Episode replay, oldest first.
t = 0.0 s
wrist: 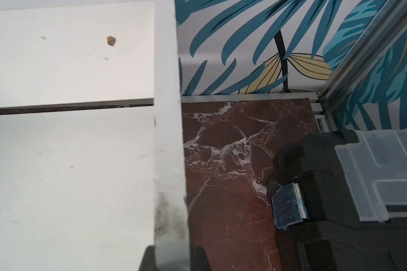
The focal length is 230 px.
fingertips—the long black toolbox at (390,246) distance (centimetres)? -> 25.4 cm
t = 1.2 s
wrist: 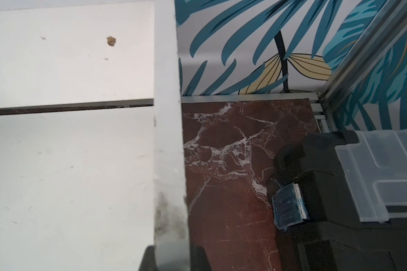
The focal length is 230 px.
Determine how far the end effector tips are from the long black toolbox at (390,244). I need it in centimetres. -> 25.4 cm
